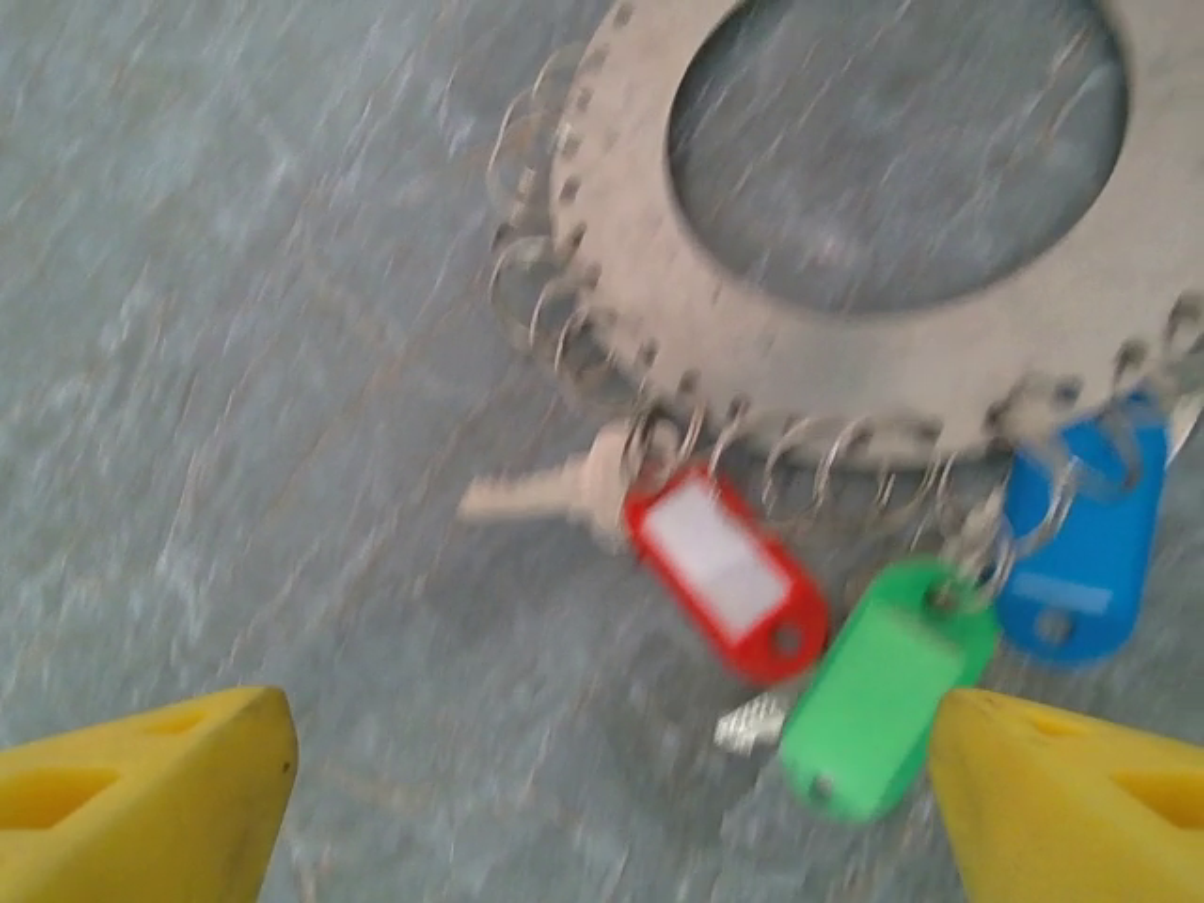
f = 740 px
If I push the green tag near (885, 687) from its left side, will it move away from the centre or toward the centre of the photo? away from the centre
If the gripper ignored the item closer to the image's top edge, which of the blue tag near (1082, 546) or the green tag near (885, 687) would it pick? the green tag
To place a cup beside the blue tag near (1082, 546) on the side away from the red tag near (725, 574), should it go left or right of the blue tag near (1082, 546) in the image? right
If the photo is rotated 180 degrees, on which side of the green tag near (885, 687) does the blue tag near (1082, 546) appear, right or left? left
